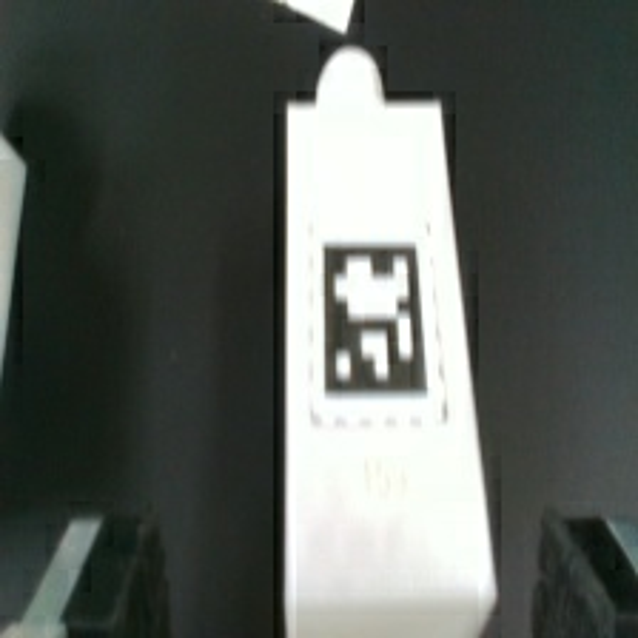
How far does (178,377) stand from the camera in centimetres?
12.0

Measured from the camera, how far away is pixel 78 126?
141mm

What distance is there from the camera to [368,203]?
3.80 inches

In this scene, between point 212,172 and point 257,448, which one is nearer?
point 257,448

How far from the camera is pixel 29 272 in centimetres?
12.7

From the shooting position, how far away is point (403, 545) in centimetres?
7.7

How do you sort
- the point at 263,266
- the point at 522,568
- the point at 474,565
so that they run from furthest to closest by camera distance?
1. the point at 263,266
2. the point at 522,568
3. the point at 474,565

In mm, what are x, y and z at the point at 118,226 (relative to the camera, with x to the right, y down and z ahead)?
(-60, -14, 132)

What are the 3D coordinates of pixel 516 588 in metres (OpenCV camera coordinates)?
(0.046, 0.037, 0.109)

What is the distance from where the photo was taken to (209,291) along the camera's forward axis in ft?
0.42

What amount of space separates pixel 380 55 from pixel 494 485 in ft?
0.29

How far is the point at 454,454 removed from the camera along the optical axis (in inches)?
3.22

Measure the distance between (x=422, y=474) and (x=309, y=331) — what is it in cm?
2.6

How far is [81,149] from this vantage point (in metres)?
0.14

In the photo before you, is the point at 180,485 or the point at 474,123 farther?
the point at 474,123

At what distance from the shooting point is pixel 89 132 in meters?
0.14

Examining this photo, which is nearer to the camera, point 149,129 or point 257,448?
point 257,448

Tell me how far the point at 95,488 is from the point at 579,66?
6.57 inches

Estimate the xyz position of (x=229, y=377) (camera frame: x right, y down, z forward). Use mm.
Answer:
(-25, 10, 121)

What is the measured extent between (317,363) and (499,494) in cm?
5.8

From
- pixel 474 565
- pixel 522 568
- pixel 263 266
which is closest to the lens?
pixel 474 565

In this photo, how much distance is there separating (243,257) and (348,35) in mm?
61

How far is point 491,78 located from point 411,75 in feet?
0.09
